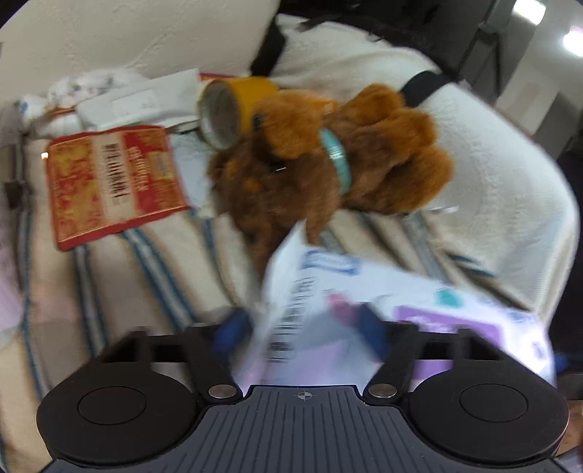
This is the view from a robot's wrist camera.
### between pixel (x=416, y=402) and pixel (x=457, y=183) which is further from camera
Pixel (x=457, y=183)

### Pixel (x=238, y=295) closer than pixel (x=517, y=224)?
Yes

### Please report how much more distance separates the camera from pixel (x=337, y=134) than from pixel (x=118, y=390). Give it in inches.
About 6.3 inches

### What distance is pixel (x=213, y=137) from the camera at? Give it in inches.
About 11.2 inches

